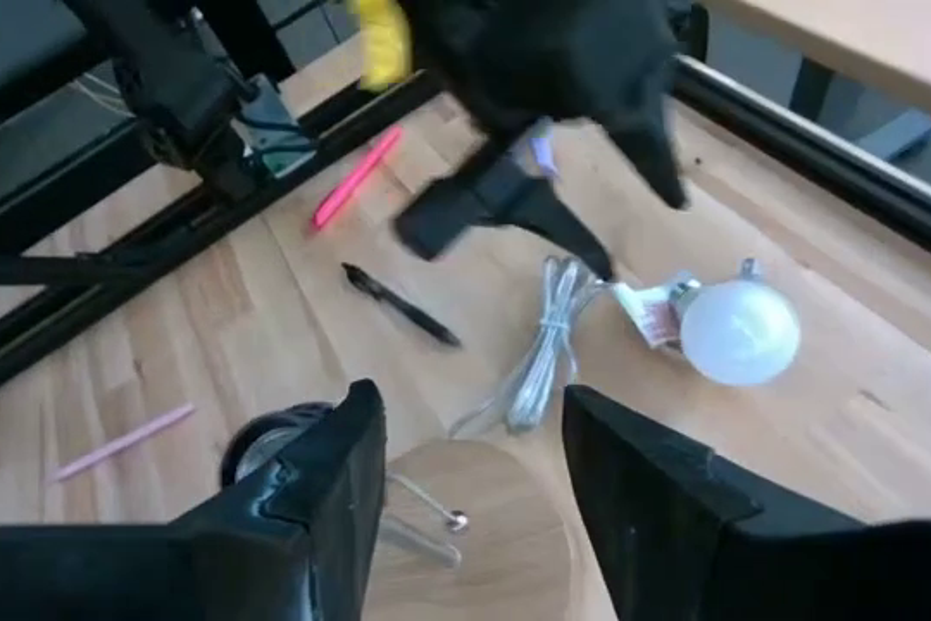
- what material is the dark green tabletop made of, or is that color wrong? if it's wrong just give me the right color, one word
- Tan
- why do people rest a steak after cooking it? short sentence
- Resting lets the juices settle so less runs out when you cut it.
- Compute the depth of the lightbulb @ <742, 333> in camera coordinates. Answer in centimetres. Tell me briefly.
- Close to 30.7 cm.
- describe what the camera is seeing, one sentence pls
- A wrist camera view of a wooden workbench with black gripper fingers in front, another black robot gripper above, and a white bulb, a bundled cord and some pens or markers on the table.
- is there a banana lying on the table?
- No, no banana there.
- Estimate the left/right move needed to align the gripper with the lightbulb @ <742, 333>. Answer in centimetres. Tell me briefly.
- Something like 16.4 cm right.
